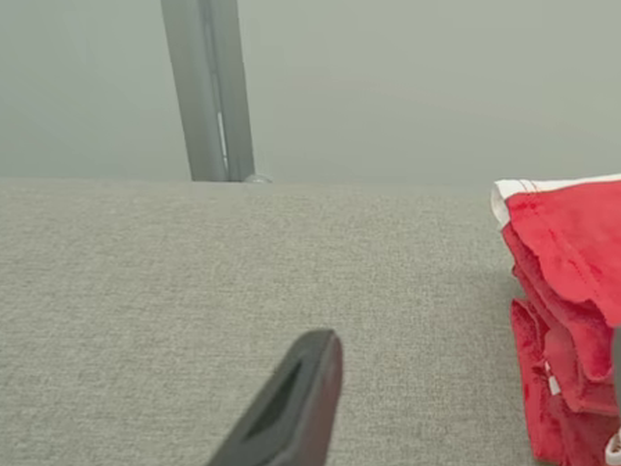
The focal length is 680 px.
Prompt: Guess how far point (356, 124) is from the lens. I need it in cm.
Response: Point (356, 124) sits about 79.0 cm away.

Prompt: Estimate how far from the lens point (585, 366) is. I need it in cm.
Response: It's about 20.2 cm away.

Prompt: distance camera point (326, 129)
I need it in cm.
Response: It's 79.9 cm away.

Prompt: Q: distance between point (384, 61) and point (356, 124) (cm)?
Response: Just about 7.7 cm.

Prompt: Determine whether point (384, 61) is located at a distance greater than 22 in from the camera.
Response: Yes.

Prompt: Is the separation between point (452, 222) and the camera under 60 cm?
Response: Yes.

